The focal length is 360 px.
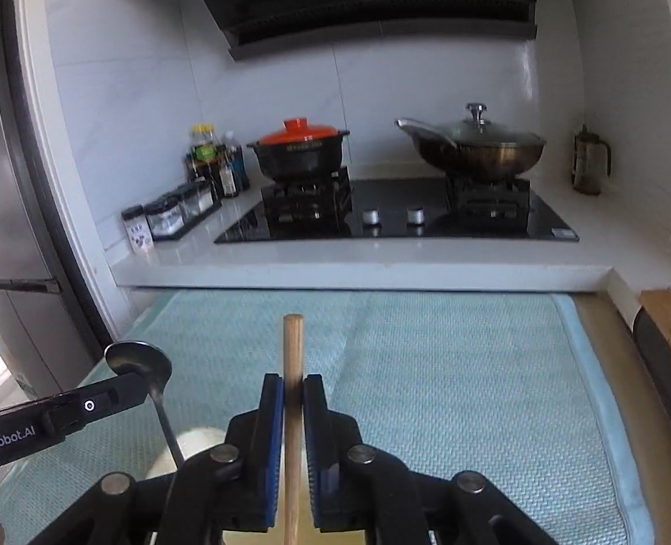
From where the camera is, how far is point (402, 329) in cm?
50.0

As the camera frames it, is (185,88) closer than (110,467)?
No

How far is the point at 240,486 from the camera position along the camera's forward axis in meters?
0.07

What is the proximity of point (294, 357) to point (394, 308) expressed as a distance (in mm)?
430

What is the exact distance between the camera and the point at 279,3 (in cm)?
72.7

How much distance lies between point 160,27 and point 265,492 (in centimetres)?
119.9

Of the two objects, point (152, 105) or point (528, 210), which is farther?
point (152, 105)

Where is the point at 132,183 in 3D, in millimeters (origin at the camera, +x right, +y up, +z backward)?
(-506, 235, -774)

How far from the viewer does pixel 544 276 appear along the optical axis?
513 millimetres

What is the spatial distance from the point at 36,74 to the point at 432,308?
0.88m

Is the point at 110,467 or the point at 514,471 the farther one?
the point at 110,467

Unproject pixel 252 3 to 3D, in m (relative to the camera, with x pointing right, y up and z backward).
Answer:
(-0.192, 0.721, -0.723)

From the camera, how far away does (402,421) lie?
36.3 centimetres

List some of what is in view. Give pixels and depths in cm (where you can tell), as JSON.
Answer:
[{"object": "wok", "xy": [475, 143], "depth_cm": 60.5}, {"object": "hob", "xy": [394, 220], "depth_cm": 72.1}, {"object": "wooden chopstick", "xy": [291, 467]}, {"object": "red-lidded pot", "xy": [298, 150], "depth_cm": 74.9}]

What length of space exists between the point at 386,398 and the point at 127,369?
1.007 ft

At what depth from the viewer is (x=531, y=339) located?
0.45 metres

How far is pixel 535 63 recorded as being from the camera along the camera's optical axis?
793mm

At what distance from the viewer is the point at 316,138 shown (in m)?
0.74
